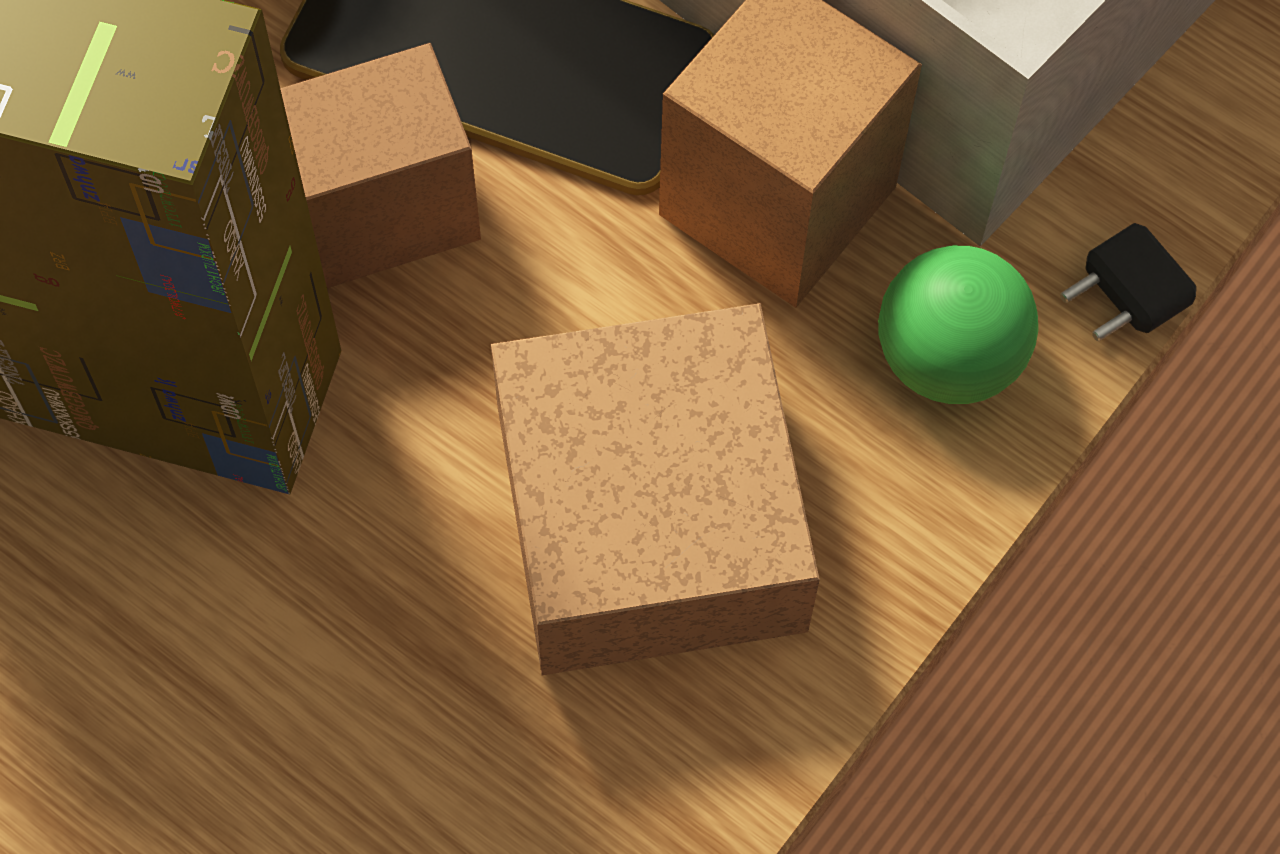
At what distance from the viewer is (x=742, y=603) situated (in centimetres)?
84.4

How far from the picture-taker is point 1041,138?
35.81 inches

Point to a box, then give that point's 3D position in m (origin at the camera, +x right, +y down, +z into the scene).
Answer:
(785, 139), at (0.050, -0.098, 0.862)

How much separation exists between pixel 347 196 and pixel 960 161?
0.220 metres

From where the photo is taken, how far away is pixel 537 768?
0.866 m

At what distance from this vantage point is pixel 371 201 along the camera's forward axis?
0.891 meters

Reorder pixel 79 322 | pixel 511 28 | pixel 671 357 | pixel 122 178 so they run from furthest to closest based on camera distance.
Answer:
1. pixel 511 28
2. pixel 671 357
3. pixel 79 322
4. pixel 122 178

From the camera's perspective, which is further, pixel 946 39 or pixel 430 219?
pixel 430 219

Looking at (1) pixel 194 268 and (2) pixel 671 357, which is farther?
(2) pixel 671 357

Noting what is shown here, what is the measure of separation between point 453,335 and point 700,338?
108 millimetres

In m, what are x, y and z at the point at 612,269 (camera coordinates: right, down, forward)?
(-0.010, -0.059, 0.942)

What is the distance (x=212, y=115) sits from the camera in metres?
0.702

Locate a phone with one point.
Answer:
[525,71]

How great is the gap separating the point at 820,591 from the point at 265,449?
0.200 m

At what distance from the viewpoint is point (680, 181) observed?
915 mm

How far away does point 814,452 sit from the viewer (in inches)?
35.96

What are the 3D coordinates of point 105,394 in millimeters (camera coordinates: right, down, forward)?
(-182, -11, 862)

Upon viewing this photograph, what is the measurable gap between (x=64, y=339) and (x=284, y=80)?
187mm

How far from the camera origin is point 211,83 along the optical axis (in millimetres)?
706
